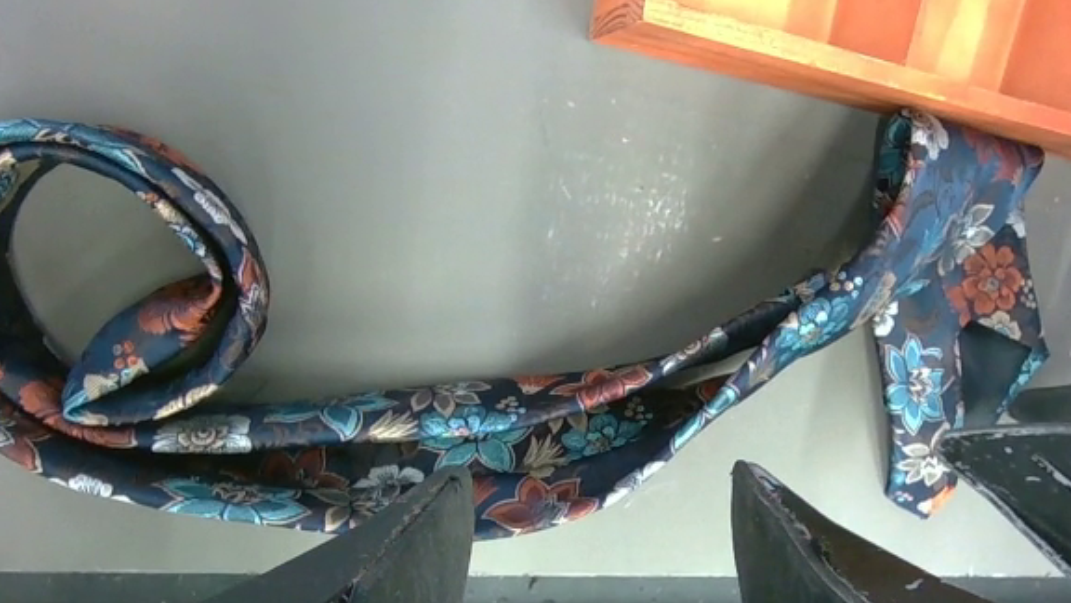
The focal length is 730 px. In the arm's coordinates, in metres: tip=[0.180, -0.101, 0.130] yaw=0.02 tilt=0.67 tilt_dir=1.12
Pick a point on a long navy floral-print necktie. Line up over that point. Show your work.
Long navy floral-print necktie: pixel (129, 425)
Spot straight below the gripper: (489, 354)
Offset right in the picture ≈ -0.109 m
Offset up in the picture ≈ -0.005 m
Picture right, in the arm's axes = (cos(yaw), sin(yaw)) = (cos(0.02), sin(0.02)) = (1.000, 0.020)
Picture up, in the arm's axes = (-sin(yaw), cos(yaw)) = (-0.020, 1.000)
Move = offset right * picture right + offset up * picture up = -0.109 * (1.000, 0.020) + (-0.005) * (-0.020, 1.000) = (-0.109, -0.007) m
New position = tip + move = (0.180, -0.101) + (-0.109, -0.007) = (0.071, -0.108) m
Length of the move = sqrt((-0.109)^2 + (-0.007)^2) = 0.109 m
Lined up to begin with (within 0.02 m)? 0.109 >= 0.02, so no
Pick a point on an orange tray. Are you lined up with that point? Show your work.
Orange tray: pixel (1038, 41)
Spot straight below the gripper: (489, 354)
Offset right in the picture ≈ 0.211 m
Offset up in the picture ≈ 0.109 m
Picture right, in the arm's axes = (cos(yaw), sin(yaw)) = (cos(0.02), sin(0.02)) = (1.000, 0.020)
Picture up, in the arm's axes = (-sin(yaw), cos(yaw)) = (-0.020, 1.000)
Move = offset right * picture right + offset up * picture up = 0.211 * (1.000, 0.020) + 0.109 * (-0.020, 1.000) = (0.209, 0.113) m
New position = tip + move = (0.180, -0.101) + (0.209, 0.113) = (0.389, 0.012) m
Length of the move = sqrt(0.209^2 + 0.113^2) = 0.238 m
Lined up (within 0.02 m)? 0.238 >= 0.02, so no
